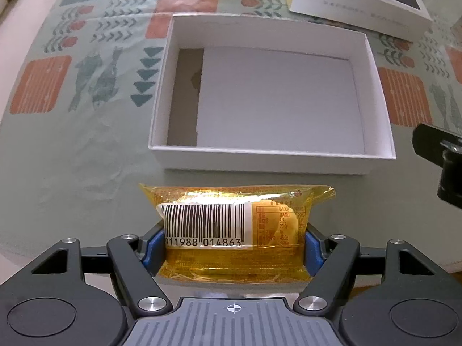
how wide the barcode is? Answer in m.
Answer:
0.020
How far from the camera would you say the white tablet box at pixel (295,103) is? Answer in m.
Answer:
0.327
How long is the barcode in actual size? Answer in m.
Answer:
0.040
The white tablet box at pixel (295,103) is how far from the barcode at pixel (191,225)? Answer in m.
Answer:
0.251
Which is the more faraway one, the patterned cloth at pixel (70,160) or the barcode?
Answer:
patterned cloth
